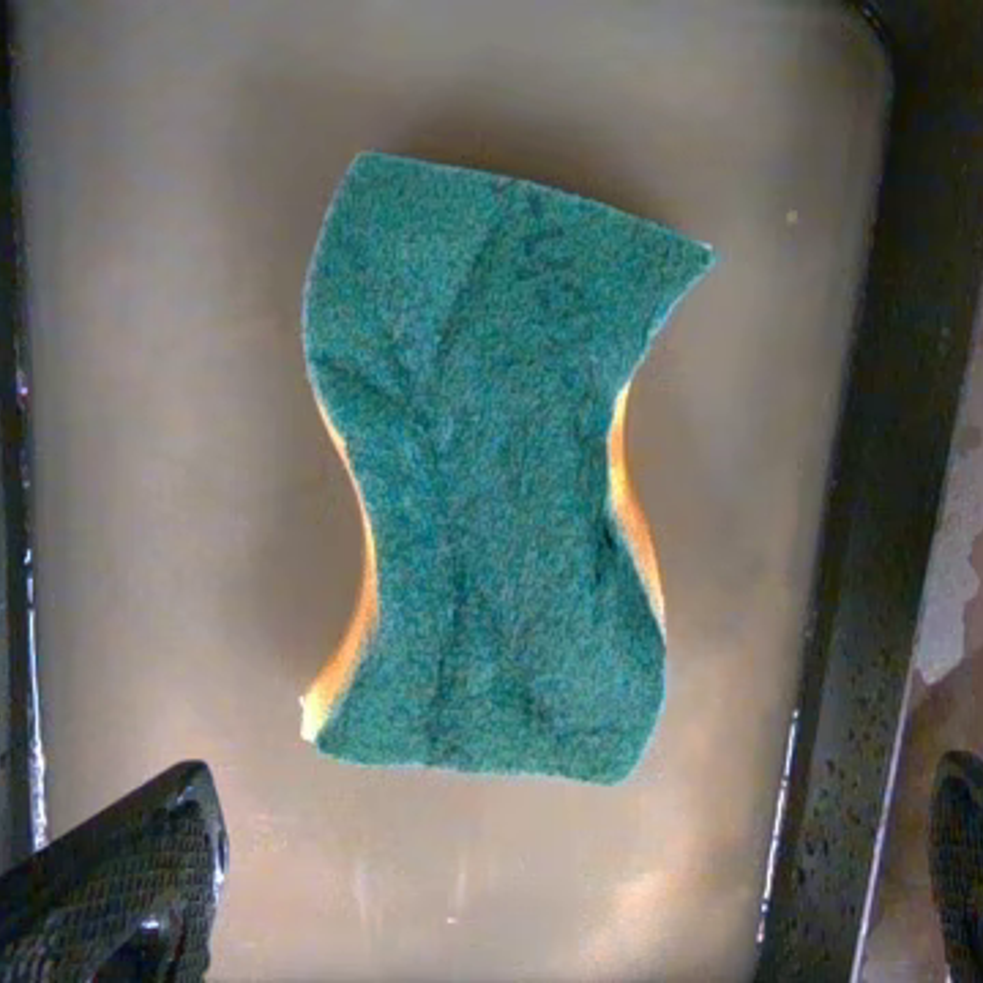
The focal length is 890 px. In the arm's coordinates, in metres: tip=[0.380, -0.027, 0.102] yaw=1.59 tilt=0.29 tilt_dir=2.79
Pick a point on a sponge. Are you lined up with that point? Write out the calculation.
Sponge: pixel (498, 290)
Going straight down, the gripper lands at: (533, 592)
Offset right in the picture: about -0.007 m
Offset up in the picture: about 0.056 m
Picture right, in the arm's axes = (cos(yaw), sin(yaw)) = (cos(1.59), sin(1.59)) = (-0.019, 1.000)
Picture up, in the arm's axes = (-sin(yaw), cos(yaw)) = (-1.000, -0.019)
Move = offset right * picture right + offset up * picture up = -0.007 * (-0.019, 1.000) + 0.056 * (-1.000, -0.019) = (-0.056, -0.008) m
Target = tip + move = (0.380, -0.027) + (-0.056, -0.008) = (0.324, -0.035) m
Distance to move = sqrt((-0.056)^2 + (-0.008)^2) = 0.057 m
Lined up (within 0.02 m)? 0.057 >= 0.02, so no
